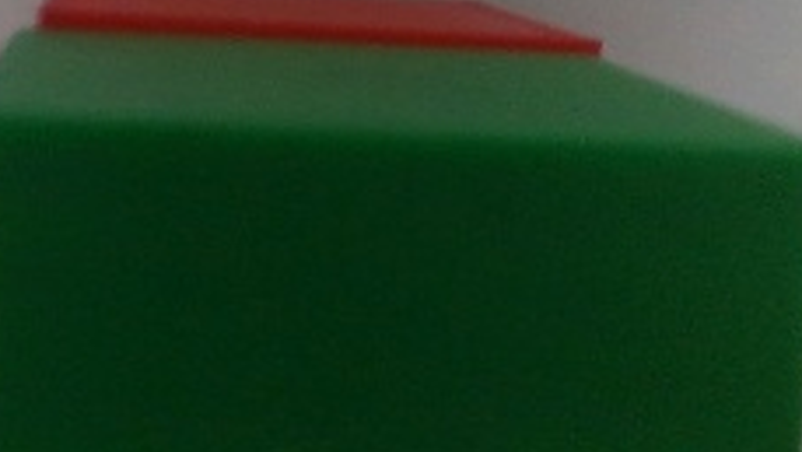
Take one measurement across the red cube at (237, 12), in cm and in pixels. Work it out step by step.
Physical span ≈ 6.1 cm
Edges: (44, 1), (576, 33)
Apparent span = √((576 − 44)² + (33 − 1)²) = 533 px
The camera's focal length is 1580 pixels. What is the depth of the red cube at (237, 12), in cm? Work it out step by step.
Depth = focal length × physical span ÷ apparent span = 1580 × 6.1 ÷ 533 = 18.1 cm
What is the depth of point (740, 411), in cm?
10.6
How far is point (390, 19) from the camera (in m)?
0.170
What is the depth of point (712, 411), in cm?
10.5
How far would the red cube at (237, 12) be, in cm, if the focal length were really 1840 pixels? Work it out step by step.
Depth = focal length × physical span ÷ apparent span = 1840 × 6.1 ÷ 533 = 21.1 cm
